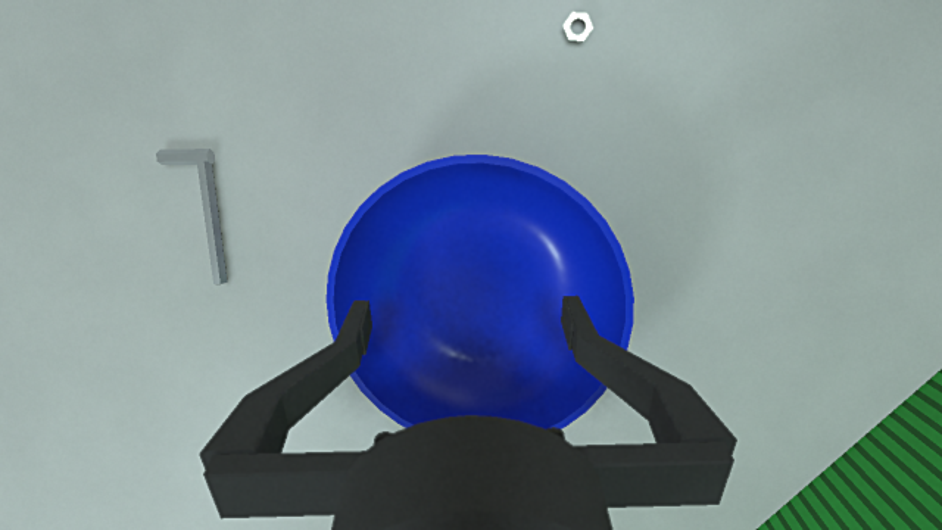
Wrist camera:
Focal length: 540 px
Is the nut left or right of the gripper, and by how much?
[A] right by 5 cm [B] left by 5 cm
A

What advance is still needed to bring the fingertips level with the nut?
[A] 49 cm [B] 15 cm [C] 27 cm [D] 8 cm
D

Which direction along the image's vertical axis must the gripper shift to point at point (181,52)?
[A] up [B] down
A

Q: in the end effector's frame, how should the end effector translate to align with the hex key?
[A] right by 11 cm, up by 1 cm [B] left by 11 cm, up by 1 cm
B

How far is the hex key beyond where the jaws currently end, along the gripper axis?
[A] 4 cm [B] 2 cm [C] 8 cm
C

